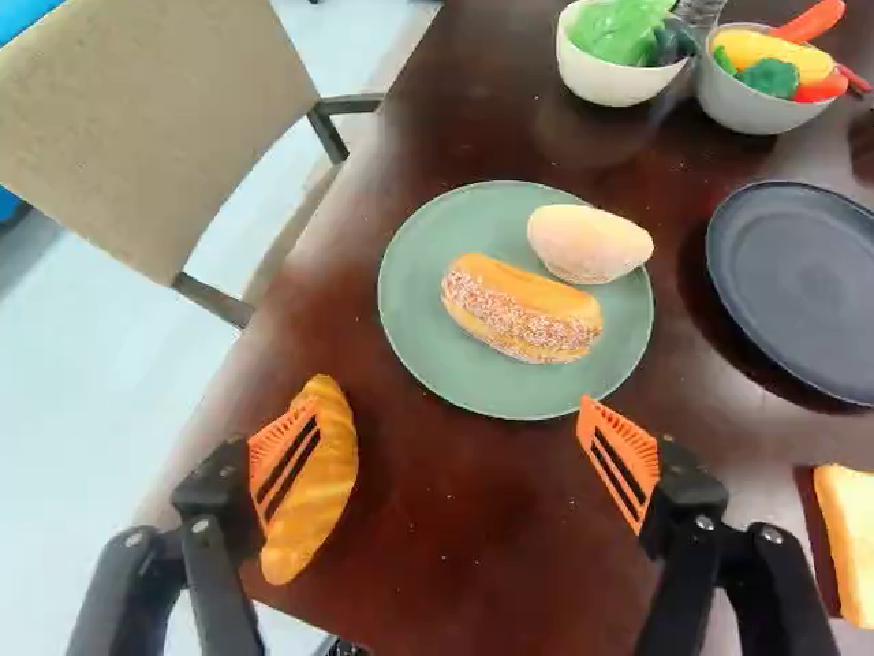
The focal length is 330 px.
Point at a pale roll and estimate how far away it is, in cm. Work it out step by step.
Location: (586, 243)
Opposite edges: (529, 244), (653, 244)
Size in pixels = 653 - 529 = 124 px
True size ≈ 10.9 cm
Distance = focal length * true size / size in pixels = 330 * 10.9 / 124 = 29.0 cm
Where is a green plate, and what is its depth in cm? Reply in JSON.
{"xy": [411, 357], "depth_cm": 28.7}
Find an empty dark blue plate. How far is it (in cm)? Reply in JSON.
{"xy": [799, 287], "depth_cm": 31.9}
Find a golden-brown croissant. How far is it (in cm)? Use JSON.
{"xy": [329, 479], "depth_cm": 22.9}
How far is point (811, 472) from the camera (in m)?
0.26
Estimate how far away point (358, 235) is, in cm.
35.4
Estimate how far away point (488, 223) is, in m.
0.35
